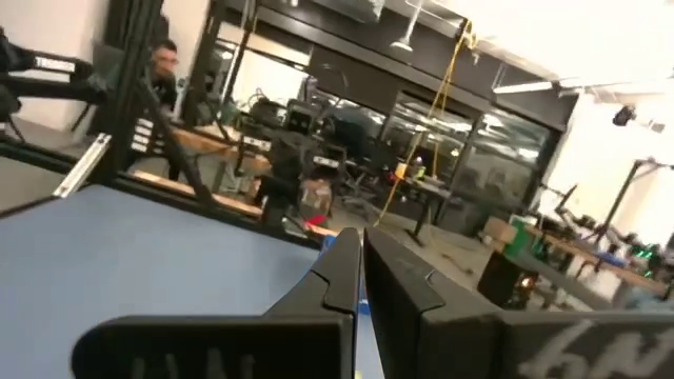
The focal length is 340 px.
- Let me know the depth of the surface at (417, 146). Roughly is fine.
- approximately 450 centimetres
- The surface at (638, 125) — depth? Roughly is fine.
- approximately 387 centimetres
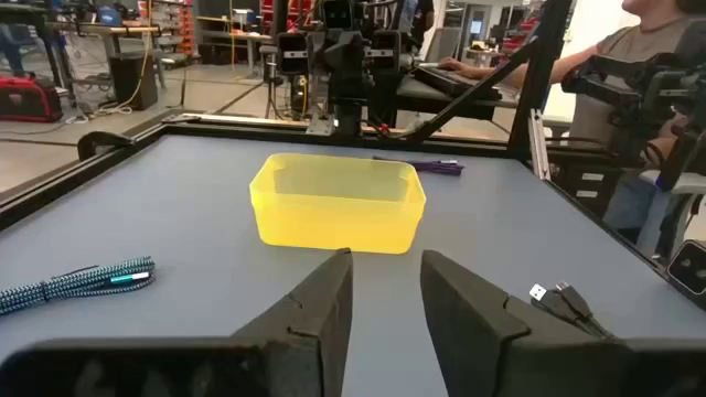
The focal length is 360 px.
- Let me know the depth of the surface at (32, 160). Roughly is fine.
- approximately 218 centimetres
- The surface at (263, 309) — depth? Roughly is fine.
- approximately 33 centimetres
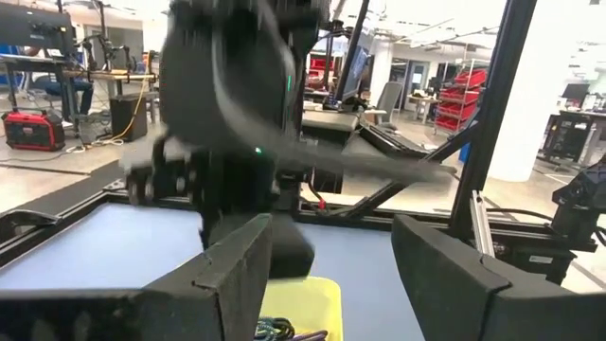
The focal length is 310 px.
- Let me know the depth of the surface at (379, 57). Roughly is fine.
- approximately 444 centimetres
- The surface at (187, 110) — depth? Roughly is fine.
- approximately 15 centimetres
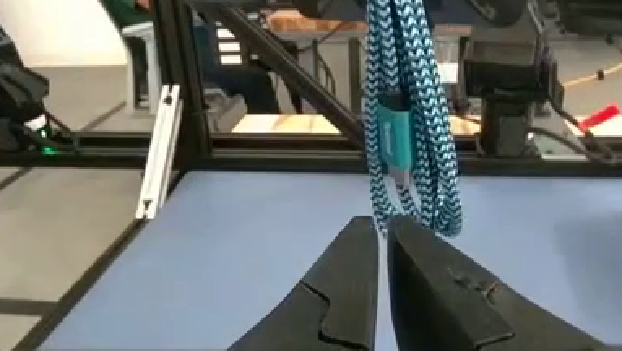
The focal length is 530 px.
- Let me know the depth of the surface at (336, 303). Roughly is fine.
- approximately 7 centimetres
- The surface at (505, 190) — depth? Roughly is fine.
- approximately 53 centimetres
